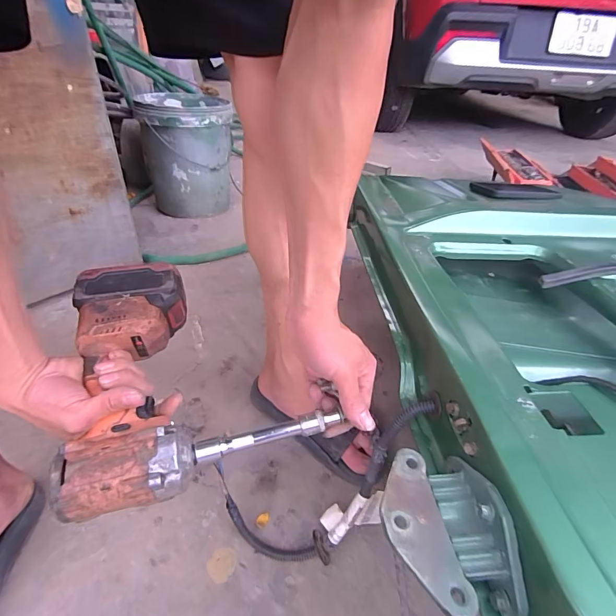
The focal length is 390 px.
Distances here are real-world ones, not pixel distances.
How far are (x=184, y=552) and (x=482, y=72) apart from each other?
2.492 m

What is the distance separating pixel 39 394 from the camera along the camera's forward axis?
0.356 m

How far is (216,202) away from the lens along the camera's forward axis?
53.42 inches

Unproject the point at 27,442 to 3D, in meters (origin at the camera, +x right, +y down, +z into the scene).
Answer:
(-0.436, 0.210, 0.600)

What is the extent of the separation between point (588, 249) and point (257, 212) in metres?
0.559

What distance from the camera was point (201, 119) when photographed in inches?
46.43

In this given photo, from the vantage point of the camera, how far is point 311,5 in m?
0.288

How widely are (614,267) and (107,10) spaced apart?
2194 millimetres

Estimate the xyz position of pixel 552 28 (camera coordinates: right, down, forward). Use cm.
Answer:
(130.9, -149.6, 206.3)

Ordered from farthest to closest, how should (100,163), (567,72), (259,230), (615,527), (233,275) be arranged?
(567,72) > (233,275) > (100,163) > (259,230) > (615,527)

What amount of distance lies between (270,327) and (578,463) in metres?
0.414

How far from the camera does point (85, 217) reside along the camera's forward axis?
89.0cm

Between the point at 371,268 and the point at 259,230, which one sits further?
the point at 371,268

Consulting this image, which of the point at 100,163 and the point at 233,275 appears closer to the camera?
the point at 100,163

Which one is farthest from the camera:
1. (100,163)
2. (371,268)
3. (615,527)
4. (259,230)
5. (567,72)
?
(567,72)

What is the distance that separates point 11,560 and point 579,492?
0.642 meters

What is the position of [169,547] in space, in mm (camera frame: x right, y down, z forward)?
(-185, 321, 517)

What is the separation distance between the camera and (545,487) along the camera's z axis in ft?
0.987

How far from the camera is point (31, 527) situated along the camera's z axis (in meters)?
0.524

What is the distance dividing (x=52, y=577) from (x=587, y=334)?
80.8cm

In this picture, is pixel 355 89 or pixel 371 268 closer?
pixel 355 89

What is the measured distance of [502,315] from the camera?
59.9 cm

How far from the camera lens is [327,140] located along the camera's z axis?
0.314 m
